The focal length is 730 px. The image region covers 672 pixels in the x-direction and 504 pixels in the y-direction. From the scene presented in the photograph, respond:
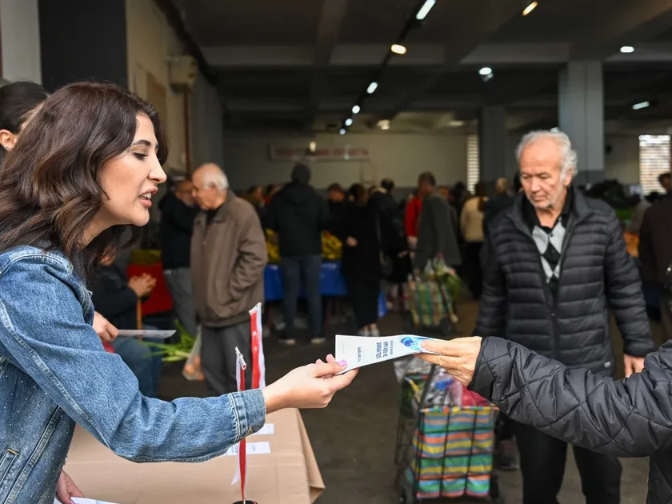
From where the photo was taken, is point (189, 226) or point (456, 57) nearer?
point (189, 226)

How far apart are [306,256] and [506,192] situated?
3089mm

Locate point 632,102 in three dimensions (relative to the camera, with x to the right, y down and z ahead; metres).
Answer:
(8.60, -4.35, 20.91)

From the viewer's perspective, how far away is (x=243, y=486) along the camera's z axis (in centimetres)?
162

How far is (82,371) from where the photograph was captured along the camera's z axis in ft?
3.59

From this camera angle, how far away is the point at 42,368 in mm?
1075

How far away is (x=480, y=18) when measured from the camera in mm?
10928

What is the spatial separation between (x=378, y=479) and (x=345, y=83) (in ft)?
46.6

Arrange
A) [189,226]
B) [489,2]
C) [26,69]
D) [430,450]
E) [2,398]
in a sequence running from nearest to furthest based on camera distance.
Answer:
[2,398] < [430,450] < [26,69] < [189,226] < [489,2]

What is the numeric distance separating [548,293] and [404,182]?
861 inches

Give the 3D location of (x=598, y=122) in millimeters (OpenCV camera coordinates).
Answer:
(4985, -2473, 13730)

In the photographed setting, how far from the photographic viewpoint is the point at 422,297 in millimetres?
7935

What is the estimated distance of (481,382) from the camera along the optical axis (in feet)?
4.81

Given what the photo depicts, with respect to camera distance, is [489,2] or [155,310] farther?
[489,2]

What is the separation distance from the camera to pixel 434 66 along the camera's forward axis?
45.5 feet

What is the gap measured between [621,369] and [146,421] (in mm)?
5378

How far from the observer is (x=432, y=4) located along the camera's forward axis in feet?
29.0

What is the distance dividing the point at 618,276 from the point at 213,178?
8.06 feet

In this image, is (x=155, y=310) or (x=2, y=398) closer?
(x=2, y=398)

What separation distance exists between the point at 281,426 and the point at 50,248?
1.17 metres

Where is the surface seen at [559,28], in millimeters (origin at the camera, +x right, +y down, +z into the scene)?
(3793, -3792, 12260)

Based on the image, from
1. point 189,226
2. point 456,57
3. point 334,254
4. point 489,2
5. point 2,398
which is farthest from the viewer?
point 456,57

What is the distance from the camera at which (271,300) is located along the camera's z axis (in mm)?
8215
